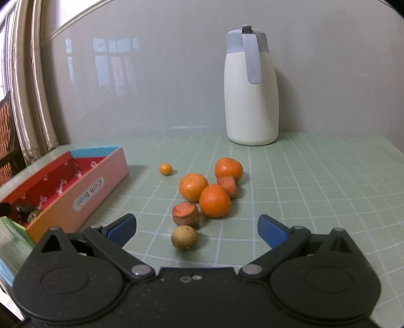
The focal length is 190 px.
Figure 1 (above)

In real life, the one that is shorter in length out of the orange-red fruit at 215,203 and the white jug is the orange-red fruit.
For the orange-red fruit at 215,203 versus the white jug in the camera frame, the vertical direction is down.
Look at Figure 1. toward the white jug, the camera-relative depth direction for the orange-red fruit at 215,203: farther
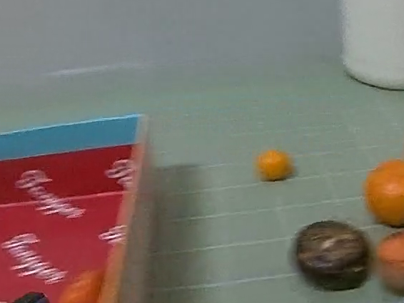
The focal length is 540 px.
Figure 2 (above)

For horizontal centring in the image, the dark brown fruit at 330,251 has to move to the left.
